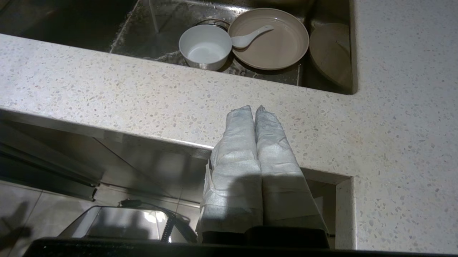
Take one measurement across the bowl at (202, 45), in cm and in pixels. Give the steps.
Actual span ~ 12.7 cm
Endpoints: (178, 41), (231, 51)
Span in the image = sqrt((231 - 178)**2 + (51 - 41)**2) = 54 px
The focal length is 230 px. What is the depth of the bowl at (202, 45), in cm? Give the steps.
Distance = focal length * actual span / span in the image = 230 * 12.7 / 54 = 54.1 cm
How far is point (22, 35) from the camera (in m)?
0.374
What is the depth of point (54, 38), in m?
0.424
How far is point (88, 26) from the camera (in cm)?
50.0
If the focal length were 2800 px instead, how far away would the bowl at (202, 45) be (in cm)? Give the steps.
Distance = focal length * actual span / span in the image = 2800 * 12.7 / 54 = 658.5 cm
